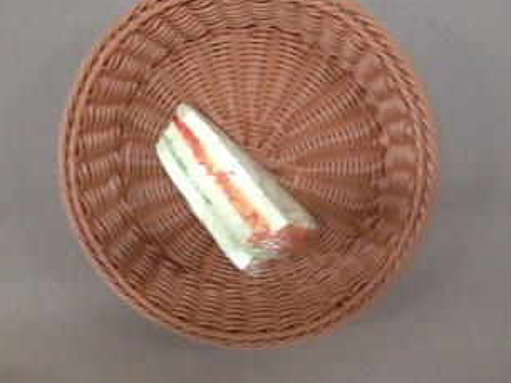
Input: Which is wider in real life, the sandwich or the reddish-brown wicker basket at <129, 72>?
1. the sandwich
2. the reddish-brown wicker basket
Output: 2
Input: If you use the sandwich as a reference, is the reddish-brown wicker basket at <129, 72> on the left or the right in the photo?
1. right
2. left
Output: 2
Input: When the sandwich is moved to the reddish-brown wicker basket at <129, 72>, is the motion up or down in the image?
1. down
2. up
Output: 2
